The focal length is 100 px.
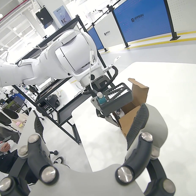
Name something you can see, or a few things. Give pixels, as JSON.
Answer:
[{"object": "carton", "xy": [135, 98]}]

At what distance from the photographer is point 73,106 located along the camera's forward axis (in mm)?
1250

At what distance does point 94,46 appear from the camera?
0.279 metres

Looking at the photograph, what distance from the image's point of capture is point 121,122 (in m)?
0.298

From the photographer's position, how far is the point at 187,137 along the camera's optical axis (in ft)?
0.905

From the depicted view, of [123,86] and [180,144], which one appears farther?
[180,144]

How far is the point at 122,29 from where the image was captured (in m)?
2.605

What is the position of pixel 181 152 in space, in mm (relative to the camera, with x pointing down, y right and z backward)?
(137, 210, -259)

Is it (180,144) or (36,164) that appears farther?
(180,144)

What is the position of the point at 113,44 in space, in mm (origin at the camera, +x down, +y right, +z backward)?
(-1637, 473, -3242)

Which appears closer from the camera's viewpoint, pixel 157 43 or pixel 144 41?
pixel 157 43

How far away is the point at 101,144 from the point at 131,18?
2755 mm

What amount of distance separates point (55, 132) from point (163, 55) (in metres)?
2.297

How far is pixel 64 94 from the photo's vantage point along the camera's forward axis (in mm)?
2986

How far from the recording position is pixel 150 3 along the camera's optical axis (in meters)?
1.835

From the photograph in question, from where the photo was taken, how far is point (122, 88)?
0.201 metres

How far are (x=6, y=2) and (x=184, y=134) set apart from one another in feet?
19.488

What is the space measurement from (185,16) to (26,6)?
5231mm
